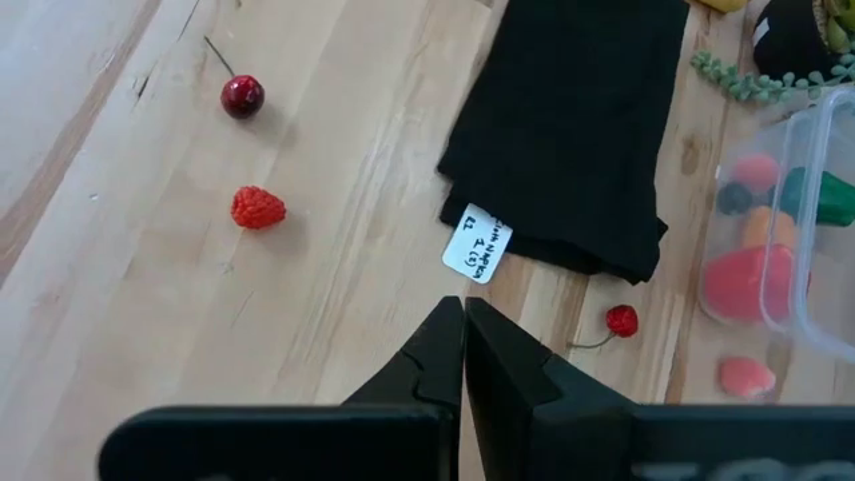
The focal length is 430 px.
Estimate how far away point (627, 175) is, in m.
0.305
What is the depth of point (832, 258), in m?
0.387
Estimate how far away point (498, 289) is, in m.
0.278
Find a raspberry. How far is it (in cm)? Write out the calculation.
Location: (257, 206)
Opposite edges: (231, 207), (283, 207)
Span in pixels = 283 − 231 = 52 px
True span ≈ 2.6 cm
Depth = focal length × true span ÷ span in pixels = 430 × 2.6 ÷ 52 = 21.5 cm
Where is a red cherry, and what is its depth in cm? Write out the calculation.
Location: (242, 98)
Opposite edges: (227, 112), (257, 82)
Span in pixels = √((257 − 227)² + (112 − 82)²) = 42 px
True span ≈ 2.3 cm
Depth = focal length × true span ÷ span in pixels = 430 × 2.3 ÷ 42 = 23.5 cm
